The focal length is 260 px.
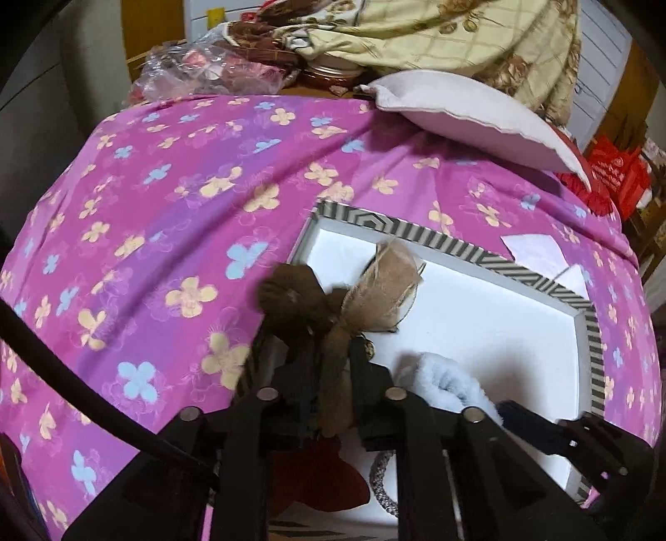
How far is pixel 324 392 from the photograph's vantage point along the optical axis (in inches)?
4.58

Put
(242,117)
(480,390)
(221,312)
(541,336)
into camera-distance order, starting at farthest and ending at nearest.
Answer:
(242,117), (541,336), (221,312), (480,390)

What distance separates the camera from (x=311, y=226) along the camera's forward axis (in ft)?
0.642

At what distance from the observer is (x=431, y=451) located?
0.171 ft

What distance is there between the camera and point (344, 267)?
0.684 ft

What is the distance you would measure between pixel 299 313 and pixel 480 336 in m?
0.155

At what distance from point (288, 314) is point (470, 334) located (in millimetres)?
150

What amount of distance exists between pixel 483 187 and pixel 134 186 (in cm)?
47.3

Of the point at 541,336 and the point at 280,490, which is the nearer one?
the point at 280,490

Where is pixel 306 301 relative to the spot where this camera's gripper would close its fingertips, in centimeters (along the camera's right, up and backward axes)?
(-1.5, 2.3, -1.0)

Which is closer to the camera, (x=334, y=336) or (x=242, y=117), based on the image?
(x=334, y=336)

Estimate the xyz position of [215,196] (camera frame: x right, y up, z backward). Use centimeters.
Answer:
(-11.1, 7.8, -21.3)

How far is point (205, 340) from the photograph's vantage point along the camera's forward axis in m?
0.158

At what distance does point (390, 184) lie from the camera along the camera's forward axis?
26.9cm

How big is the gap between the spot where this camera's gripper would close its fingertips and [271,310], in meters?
0.041

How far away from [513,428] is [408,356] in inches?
3.74

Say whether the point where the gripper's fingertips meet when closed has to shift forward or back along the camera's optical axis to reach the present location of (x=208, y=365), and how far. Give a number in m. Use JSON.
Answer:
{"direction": "forward", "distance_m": 0.020}

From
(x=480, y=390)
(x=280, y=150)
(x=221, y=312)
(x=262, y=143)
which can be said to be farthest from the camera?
(x=262, y=143)

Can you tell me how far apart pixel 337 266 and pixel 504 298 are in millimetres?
166

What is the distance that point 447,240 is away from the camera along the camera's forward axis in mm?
195

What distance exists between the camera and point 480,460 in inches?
1.81

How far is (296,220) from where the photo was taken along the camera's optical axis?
0.232m

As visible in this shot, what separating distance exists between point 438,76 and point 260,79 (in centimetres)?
40.2

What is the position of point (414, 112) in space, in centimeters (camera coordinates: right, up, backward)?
(9.9, 20.4, -25.3)

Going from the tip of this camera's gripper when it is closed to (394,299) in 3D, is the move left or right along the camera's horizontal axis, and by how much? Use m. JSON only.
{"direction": "right", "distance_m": 0.032}

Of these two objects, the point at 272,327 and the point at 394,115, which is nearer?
the point at 272,327

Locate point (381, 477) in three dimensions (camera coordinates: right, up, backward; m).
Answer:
(0.031, -0.129, -0.129)
